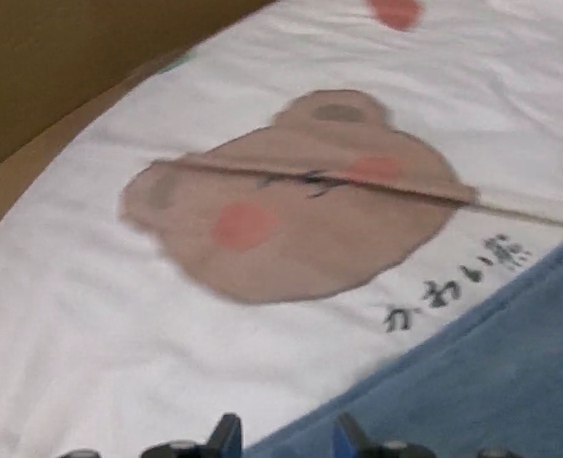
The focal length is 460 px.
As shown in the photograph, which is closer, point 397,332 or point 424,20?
point 397,332

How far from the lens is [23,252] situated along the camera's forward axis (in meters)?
0.317

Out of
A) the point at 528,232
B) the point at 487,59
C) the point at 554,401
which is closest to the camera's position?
the point at 554,401

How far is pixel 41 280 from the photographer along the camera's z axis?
298mm

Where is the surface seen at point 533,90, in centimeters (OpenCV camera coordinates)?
(17.9, -10.8, 28.7)

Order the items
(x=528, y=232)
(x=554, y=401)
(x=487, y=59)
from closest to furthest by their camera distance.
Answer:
1. (x=554, y=401)
2. (x=528, y=232)
3. (x=487, y=59)

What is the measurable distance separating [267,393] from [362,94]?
0.720ft

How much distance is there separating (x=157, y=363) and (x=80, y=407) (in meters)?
0.059

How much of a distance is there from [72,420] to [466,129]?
31.1 centimetres

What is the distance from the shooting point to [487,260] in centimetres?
23.2

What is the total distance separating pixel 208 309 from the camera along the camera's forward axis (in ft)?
0.846

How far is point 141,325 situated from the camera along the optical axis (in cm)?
26.3

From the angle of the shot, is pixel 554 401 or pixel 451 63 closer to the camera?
pixel 554 401

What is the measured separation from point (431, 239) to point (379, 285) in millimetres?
41

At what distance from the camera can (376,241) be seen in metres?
0.254

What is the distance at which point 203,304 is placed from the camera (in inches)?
10.23

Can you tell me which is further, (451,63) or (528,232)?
(451,63)

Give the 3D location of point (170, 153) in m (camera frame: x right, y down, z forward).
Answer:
(-0.081, -0.058, 0.332)

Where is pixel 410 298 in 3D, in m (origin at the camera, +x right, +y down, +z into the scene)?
(0.067, 0.035, 0.231)

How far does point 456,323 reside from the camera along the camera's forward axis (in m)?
0.212

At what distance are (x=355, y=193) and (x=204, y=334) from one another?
0.399 feet

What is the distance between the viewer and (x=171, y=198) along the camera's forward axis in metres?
0.308

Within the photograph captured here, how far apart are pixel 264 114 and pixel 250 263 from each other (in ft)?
0.407
